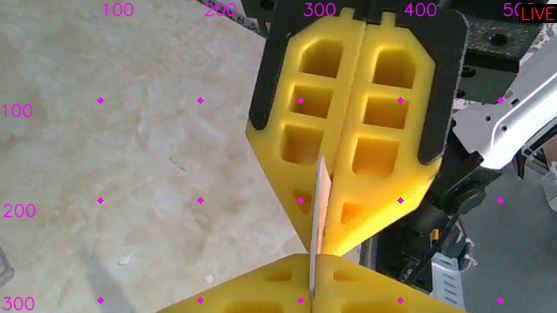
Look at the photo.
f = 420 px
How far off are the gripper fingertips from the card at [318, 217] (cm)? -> ~1.4 centimetres
